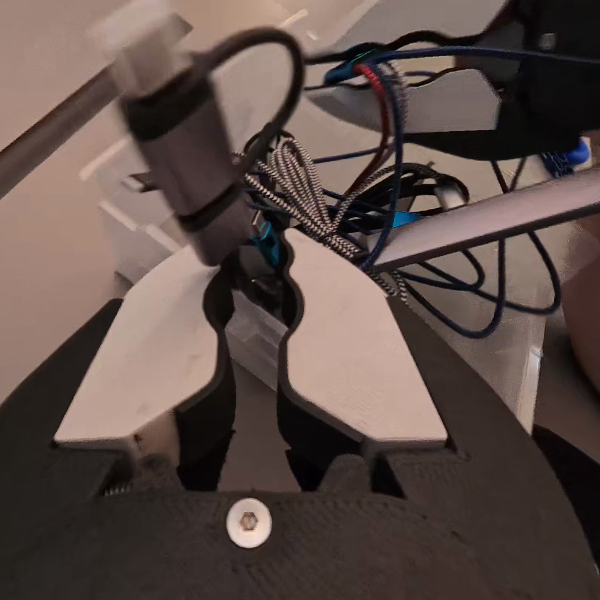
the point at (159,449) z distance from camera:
7 centimetres
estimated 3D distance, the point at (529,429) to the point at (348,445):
26 centimetres
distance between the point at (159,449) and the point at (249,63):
24 centimetres
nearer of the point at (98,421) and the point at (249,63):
the point at (98,421)
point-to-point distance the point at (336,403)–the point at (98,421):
4 centimetres
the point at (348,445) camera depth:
7 centimetres
